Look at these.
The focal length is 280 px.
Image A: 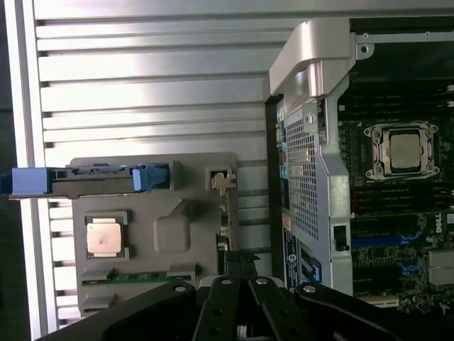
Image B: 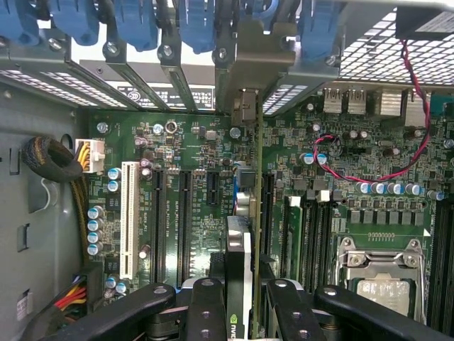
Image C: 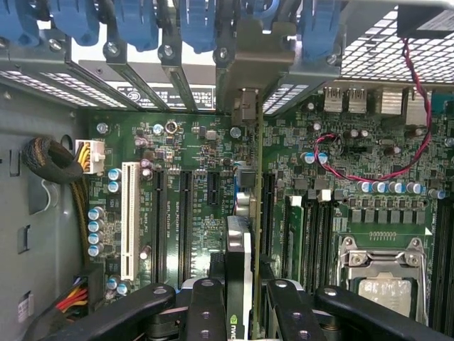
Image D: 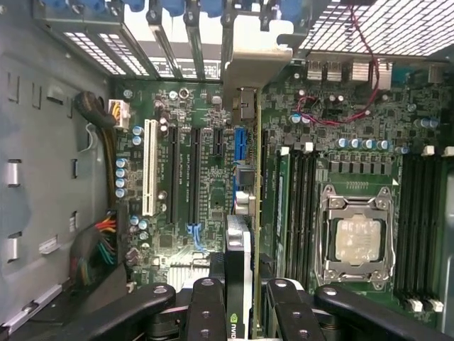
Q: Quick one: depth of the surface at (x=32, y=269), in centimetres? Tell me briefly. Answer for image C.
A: 16.0cm or so.
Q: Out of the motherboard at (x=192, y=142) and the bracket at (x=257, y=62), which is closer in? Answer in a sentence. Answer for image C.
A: It looks like the bracket is nearer.
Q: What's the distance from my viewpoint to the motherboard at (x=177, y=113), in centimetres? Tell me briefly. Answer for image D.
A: Estimated at 26.1cm.
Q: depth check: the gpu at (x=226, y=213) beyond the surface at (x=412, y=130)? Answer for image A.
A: No
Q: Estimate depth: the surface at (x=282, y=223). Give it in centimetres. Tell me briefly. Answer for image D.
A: 26.1cm, roughly.
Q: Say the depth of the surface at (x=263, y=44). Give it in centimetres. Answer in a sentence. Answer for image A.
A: It's about 37.3cm away.
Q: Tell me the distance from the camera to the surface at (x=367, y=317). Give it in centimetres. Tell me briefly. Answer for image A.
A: 8.3cm or so.
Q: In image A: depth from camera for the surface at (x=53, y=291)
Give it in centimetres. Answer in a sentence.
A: Its depth is about 37.7cm.
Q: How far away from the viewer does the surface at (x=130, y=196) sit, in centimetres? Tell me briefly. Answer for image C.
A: Roughly 20.3cm.
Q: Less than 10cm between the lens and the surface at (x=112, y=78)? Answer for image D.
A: No
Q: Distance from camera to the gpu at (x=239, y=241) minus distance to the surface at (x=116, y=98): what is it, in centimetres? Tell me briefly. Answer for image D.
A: Estimated -13.0cm.
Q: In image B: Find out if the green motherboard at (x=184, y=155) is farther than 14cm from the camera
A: Yes
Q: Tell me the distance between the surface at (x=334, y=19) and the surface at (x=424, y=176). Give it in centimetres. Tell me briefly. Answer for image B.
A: Roughly 18.9cm.
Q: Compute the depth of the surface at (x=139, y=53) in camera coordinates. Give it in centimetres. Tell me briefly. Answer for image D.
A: Depth: 19.5cm.
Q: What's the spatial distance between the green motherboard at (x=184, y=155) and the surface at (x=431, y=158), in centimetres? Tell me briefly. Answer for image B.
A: Roughly 19.6cm in a straight line.
